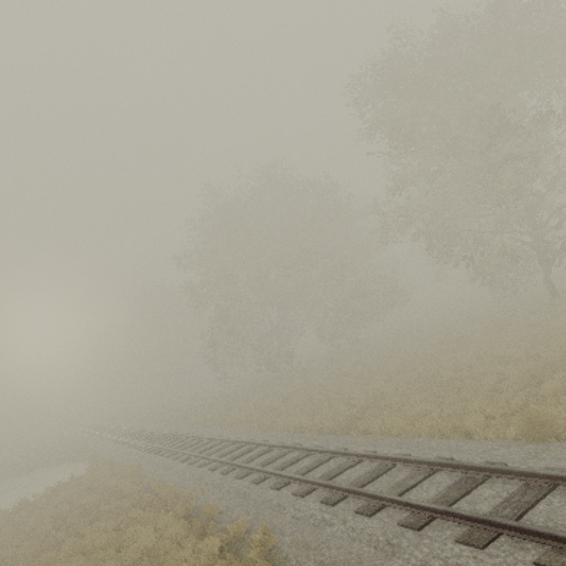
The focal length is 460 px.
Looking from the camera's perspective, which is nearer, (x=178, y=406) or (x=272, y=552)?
(x=272, y=552)

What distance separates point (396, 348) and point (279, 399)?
28.6 ft

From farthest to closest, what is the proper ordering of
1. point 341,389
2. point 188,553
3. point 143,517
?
point 341,389 > point 143,517 > point 188,553

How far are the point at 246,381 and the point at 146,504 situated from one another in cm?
2847

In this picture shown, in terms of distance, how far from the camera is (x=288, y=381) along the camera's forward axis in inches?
1376

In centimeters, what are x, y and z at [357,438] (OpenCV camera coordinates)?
(228, 499, 1472)

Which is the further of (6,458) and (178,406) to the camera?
(6,458)

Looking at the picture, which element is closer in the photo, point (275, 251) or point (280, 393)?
point (280, 393)

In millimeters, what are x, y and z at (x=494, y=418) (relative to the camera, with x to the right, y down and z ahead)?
(5779, 3825, 13422)

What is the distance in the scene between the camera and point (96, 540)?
12965mm

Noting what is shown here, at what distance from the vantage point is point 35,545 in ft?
49.2

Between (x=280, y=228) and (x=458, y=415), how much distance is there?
28404mm

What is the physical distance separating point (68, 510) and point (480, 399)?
1658cm

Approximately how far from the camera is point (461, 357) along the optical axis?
69.0ft

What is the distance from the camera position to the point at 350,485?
10469mm

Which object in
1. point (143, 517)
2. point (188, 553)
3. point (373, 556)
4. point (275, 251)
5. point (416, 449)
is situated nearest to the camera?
point (373, 556)

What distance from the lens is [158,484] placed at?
17027 millimetres

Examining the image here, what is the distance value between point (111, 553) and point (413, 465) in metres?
9.03
